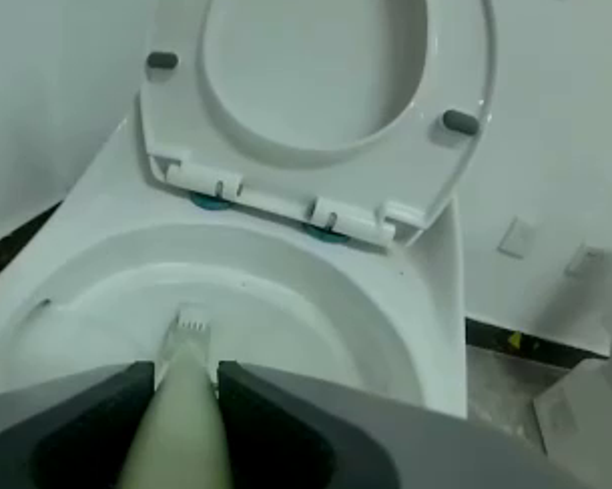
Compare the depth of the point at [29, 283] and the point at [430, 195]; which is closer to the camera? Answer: point at [29, 283]
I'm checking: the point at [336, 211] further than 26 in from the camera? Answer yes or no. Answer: no
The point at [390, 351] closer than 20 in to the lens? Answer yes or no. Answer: yes
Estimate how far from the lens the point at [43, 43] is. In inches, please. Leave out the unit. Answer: 17.5
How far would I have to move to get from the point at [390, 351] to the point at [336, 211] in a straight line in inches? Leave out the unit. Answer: 5.5
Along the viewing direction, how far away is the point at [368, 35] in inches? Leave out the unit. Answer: 11.1
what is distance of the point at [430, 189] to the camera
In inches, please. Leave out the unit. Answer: 12.3
